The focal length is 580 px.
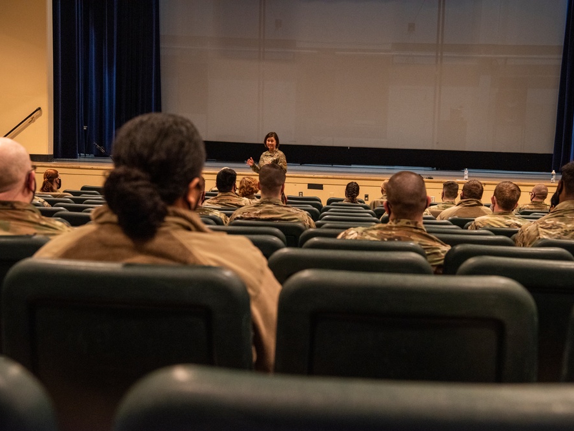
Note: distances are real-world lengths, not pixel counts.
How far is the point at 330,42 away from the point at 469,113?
338 cm

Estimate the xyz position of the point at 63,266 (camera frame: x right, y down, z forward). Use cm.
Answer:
(-36, 8, 93)

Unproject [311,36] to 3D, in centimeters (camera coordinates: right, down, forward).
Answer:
(53, -385, 1247)

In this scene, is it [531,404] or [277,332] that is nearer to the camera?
[531,404]

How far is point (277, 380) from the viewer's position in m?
0.50

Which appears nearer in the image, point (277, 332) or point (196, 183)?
point (277, 332)

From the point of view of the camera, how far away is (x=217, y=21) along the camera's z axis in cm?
1261

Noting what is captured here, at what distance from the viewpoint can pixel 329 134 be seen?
12.8 m

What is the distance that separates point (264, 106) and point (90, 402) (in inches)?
478

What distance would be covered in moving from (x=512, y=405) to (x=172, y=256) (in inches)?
30.9

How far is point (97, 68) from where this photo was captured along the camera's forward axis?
1298 cm

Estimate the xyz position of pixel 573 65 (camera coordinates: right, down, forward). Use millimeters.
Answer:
(6163, -3221, 12462)

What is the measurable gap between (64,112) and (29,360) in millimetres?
11158

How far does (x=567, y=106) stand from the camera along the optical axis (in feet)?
41.1

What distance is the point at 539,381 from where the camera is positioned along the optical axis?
149 cm

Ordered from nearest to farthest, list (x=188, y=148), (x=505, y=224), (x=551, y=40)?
(x=188, y=148)
(x=505, y=224)
(x=551, y=40)

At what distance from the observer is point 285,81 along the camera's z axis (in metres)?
12.7

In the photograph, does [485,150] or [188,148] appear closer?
[188,148]

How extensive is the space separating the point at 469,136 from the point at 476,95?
0.88 meters

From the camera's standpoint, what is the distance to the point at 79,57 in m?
12.0

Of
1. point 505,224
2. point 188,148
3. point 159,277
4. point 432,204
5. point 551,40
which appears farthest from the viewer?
point 551,40

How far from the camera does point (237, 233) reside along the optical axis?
7.50 ft

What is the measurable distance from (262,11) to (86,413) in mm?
12440
